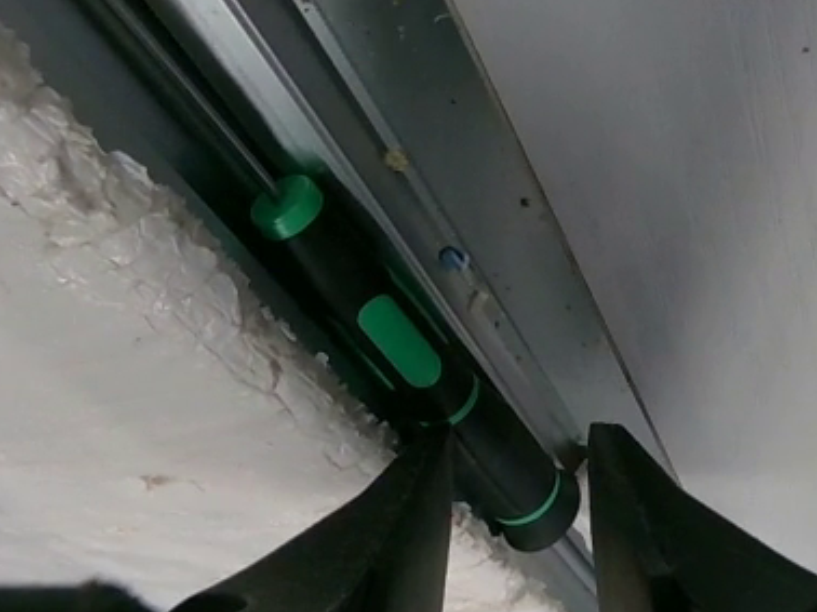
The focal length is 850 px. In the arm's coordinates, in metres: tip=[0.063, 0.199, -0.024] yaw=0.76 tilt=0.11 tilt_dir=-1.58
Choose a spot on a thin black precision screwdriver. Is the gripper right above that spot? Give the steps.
Thin black precision screwdriver: pixel (390, 336)
Spot straight below the gripper: (515, 420)
Error right in the image ~ -0.018 m
Error up in the image ~ 0.029 m
Image right, in the arm's axes = (cos(yaw), sin(yaw)) = (cos(0.76), sin(0.76)) = (0.725, 0.689)
Image up, in the arm's axes = (-sin(yaw), cos(yaw)) = (-0.689, 0.725)
Move = error right * image right + error up * image up = -0.018 * (0.725, 0.689) + 0.029 * (-0.689, 0.725) = (-0.033, 0.009) m
New position = tip + move = (0.063, 0.199) + (-0.033, 0.009) = (0.030, 0.208) m
Length of the move = sqrt((-0.033)**2 + 0.009**2) = 0.034 m
Lined up (within 0.02 m)? 0.034 >= 0.02, so no
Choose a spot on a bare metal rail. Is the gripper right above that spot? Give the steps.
Bare metal rail: pixel (320, 1)
Spot straight below the gripper: (515, 420)
Error right in the image ~ -0.021 m
Error up in the image ~ 0.078 m
Image right, in the arm's axes = (cos(yaw), sin(yaw)) = (cos(0.76), sin(0.76)) = (0.725, 0.689)
Image up, in the arm's axes = (-sin(yaw), cos(yaw)) = (-0.689, 0.725)
Move = error right * image right + error up * image up = -0.021 * (0.725, 0.689) + 0.078 * (-0.689, 0.725) = (-0.069, 0.042) m
New position = tip + move = (0.063, 0.199) + (-0.069, 0.042) = (-0.006, 0.241) m
Length of the move = sqrt((-0.069)**2 + 0.042**2) = 0.081 m
Lined up (within 0.02 m)? 0.081 >= 0.02, so no
